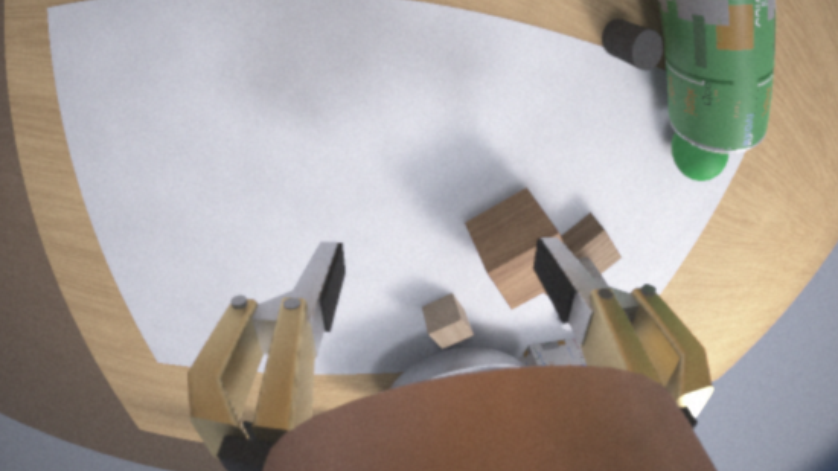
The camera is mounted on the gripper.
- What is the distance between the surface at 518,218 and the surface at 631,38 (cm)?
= 12.6
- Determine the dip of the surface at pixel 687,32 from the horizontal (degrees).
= 81
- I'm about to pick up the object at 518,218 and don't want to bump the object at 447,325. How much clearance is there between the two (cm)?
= 3.9
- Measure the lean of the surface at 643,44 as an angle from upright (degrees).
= 89
